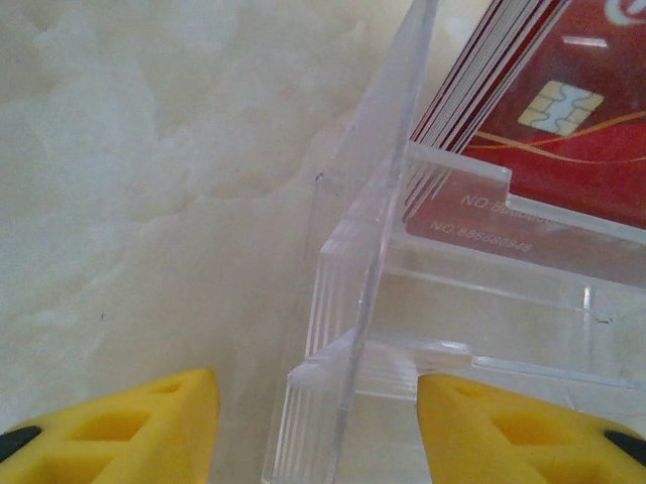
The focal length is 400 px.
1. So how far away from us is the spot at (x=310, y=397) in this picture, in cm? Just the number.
11.6
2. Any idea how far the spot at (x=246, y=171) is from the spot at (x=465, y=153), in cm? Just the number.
6.5
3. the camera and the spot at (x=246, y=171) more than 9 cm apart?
Yes
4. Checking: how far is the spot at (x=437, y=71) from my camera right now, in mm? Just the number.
140
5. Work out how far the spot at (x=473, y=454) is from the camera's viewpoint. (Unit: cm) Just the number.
6.4
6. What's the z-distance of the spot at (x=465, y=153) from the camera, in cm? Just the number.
8.0
